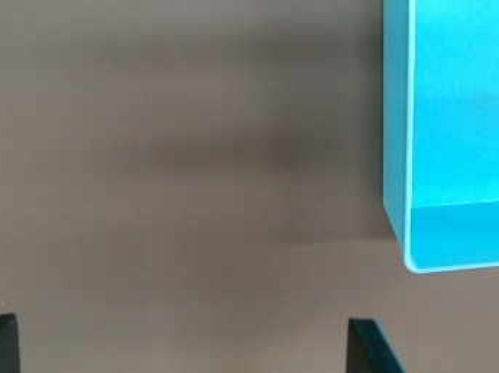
[INFO] the blue box at x=395, y=70 horizontal side vs hand: right
[INFO] measured depth of the blue box at x=395, y=70: 47.1 centimetres
[INFO] gripper-frame vertical shift to the blue box at x=395, y=70: up: 7.4 centimetres
